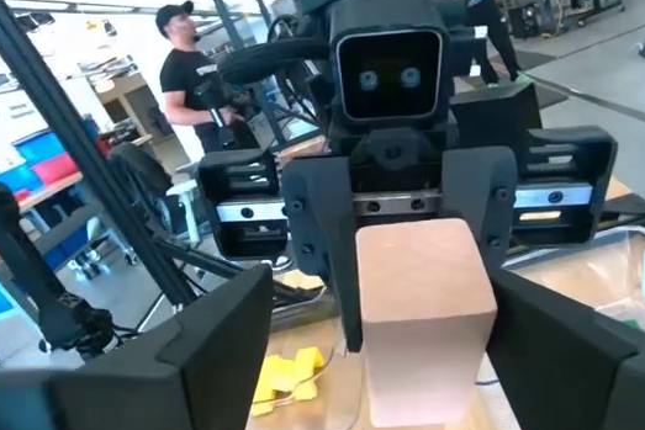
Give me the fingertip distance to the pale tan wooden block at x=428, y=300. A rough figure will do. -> approx 0.02 m
